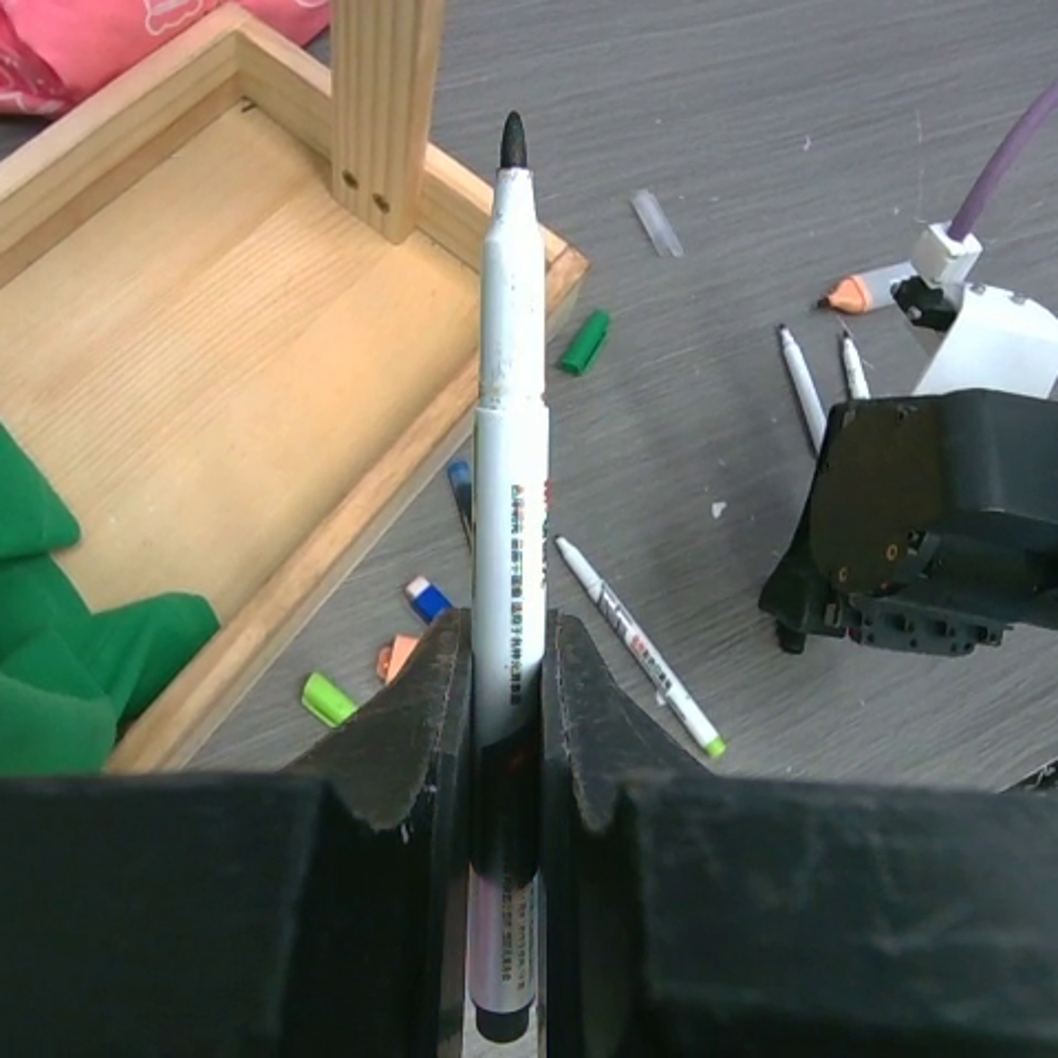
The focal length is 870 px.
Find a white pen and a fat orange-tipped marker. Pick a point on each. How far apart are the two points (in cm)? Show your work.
White pen: at (591, 583), depth ≈ 42.7 cm
Fat orange-tipped marker: at (860, 292), depth ≈ 51.1 cm
Difference across the image ≈ 23.7 cm
Depth difference = 51.1 - 42.7 = 8.4 cm
Total distance = sqrt(difference across the image^2 + depth difference^2) = sqrt(23.7^2 + 8.4^2) = 25.1 cm
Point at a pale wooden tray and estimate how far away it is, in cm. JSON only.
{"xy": [219, 336], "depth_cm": 43.1}
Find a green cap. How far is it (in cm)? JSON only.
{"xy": [583, 351], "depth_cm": 46.4}
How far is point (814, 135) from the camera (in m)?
0.56
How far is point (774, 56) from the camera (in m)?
0.58
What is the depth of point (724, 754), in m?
0.42
